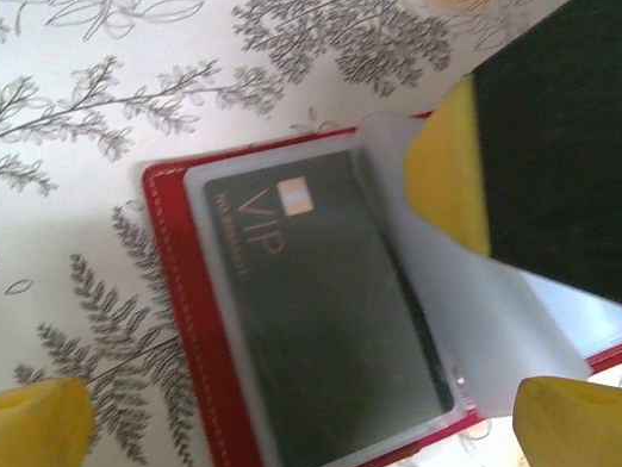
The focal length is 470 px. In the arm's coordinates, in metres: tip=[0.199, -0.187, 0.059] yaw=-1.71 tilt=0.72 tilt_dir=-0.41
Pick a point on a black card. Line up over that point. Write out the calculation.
Black card: pixel (337, 337)
Going straight down, the gripper lands at: (288, 380)
Offset right in the image ≈ 0.014 m
Offset up in the image ≈ 0.012 m
Image right, in the arm's axes = (cos(yaw), sin(yaw)) = (cos(-1.71), sin(-1.71)) = (-0.139, -0.990)
Image up, in the arm's axes = (-sin(yaw), cos(yaw)) = (0.990, -0.139)
Move = offset right · image right + offset up · image up = 0.014 · (-0.139, -0.990) + 0.012 · (0.990, -0.139) = (0.010, -0.016) m
Goal = tip + move = (0.199, -0.187) + (0.010, -0.016) = (0.209, -0.203) m
Length of the move = √(0.010² + (-0.016)²) = 0.019 m
Lined up to begin with (within 0.02 m)? 0.019 < 0.02, so yes
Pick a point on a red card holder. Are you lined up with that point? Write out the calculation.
Red card holder: pixel (229, 433)
Going straight down, the gripper lands at: (288, 380)
Offset right in the image ≈ -0.016 m
Offset up in the image ≈ -0.013 m
Image right, in the arm's axes = (cos(yaw), sin(yaw)) = (cos(-1.71), sin(-1.71)) = (-0.139, -0.990)
Image up, in the arm's axes = (-sin(yaw), cos(yaw)) = (0.990, -0.139)
Move = offset right · image right + offset up · image up = -0.016 · (-0.139, -0.990) + (-0.013) · (0.990, -0.139) = (-0.011, 0.018) m
Goal = tip + move = (0.199, -0.187) + (-0.011, 0.018) = (0.188, -0.169) m
Length of the move = √((-0.011)² + 0.018²) = 0.021 m
Lined up (within 0.02 m)? 0.021 ≥ 0.02, so no
